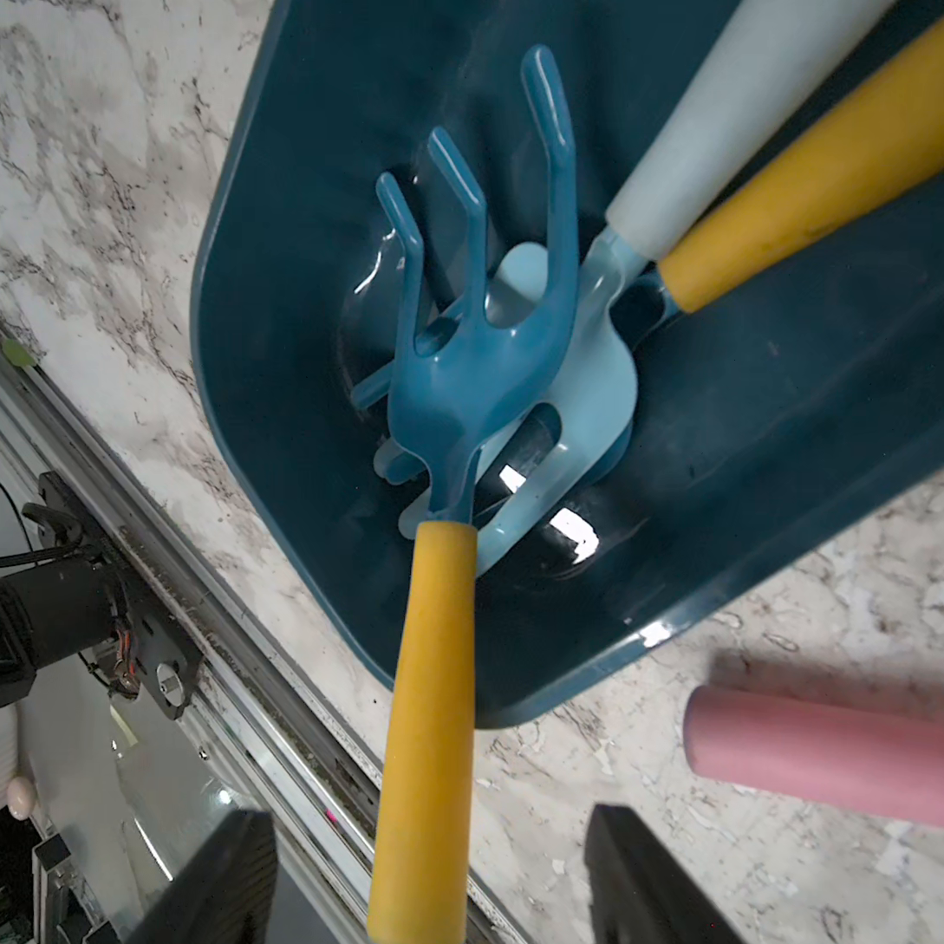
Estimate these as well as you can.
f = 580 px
Question: In the gripper's frame, what's the up/down move from the current aim to the yellow handle @ (417, 901), in inches? Return JSON. Count up as positive.
Answer: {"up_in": -1.7}

Question: 0.3 inches forward along the gripper axis — would that still leave it short of the yellow handle @ (417, 901)? Return JSON.
Answer: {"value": true}

